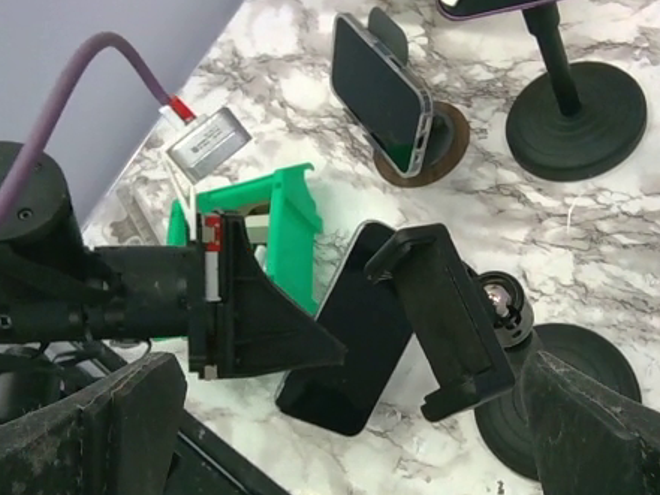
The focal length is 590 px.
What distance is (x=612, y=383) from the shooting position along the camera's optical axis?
0.37 metres

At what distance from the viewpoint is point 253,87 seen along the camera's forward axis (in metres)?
0.72

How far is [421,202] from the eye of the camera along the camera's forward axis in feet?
1.74

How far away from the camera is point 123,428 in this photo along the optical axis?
0.379 feet

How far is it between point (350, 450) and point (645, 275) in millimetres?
258

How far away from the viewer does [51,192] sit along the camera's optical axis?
0.28m

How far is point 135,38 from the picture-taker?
778mm

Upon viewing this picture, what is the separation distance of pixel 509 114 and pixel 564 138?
0.204 feet

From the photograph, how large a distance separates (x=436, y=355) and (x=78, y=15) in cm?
66.9

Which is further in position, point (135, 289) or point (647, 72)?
point (647, 72)

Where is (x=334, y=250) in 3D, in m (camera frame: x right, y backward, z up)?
(0.005, -0.550, -0.003)

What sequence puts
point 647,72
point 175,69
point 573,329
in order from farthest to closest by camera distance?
point 175,69 > point 647,72 > point 573,329

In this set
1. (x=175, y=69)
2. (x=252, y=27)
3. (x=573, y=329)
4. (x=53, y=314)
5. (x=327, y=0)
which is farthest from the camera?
(x=175, y=69)

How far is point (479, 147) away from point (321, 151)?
16.9 cm

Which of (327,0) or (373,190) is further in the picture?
(327,0)

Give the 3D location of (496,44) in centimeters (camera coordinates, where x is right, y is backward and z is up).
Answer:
(16.2, -57.3, 19.7)

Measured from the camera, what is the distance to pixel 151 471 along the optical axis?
12.8 centimetres

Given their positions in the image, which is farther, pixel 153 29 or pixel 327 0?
pixel 153 29

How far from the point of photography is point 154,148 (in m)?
0.76

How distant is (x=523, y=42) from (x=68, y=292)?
0.46 metres

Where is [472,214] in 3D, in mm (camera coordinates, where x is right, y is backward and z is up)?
(122, -498, 28)

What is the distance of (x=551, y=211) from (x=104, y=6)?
23.04 inches

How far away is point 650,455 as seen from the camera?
7.7 centimetres
